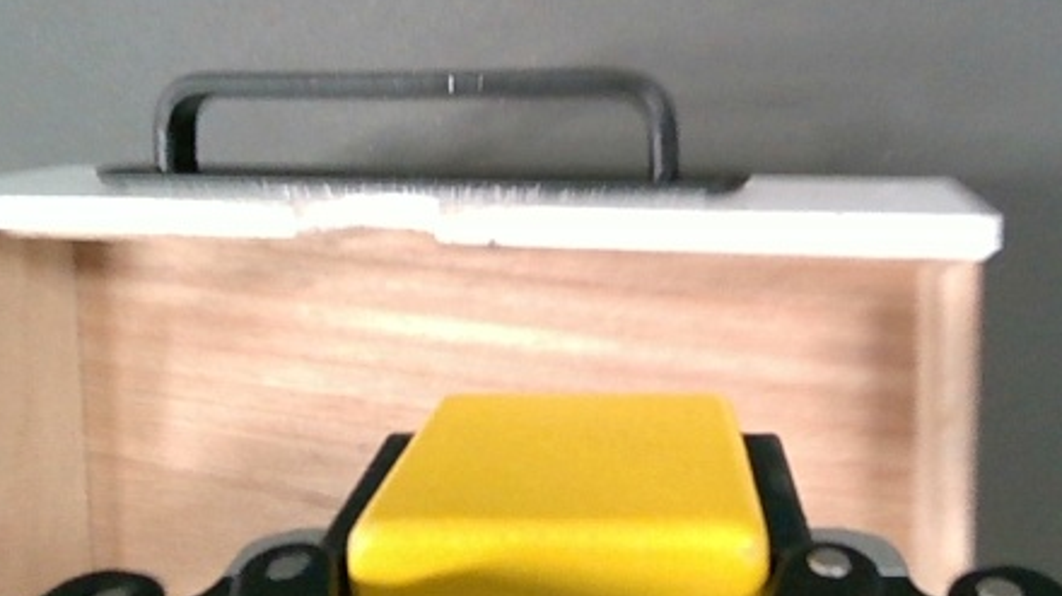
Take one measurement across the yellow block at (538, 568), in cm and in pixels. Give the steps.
Physical size ≈ 4.7 cm
Edge pixels: (351, 568), (766, 568)
Size in pixels = 766 − 351 = 415 px
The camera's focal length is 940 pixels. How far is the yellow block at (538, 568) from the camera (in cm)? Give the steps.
Depth = focal length × physical size ÷ size in pixels = 940 × 4.7 ÷ 415 = 10.6 cm
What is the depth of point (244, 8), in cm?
42.4
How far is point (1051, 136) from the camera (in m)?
0.379
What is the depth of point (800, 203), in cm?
24.8
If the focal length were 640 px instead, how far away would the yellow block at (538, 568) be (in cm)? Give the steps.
Depth = focal length × physical size ÷ size in pixels = 640 × 4.7 ÷ 415 = 7.2 cm
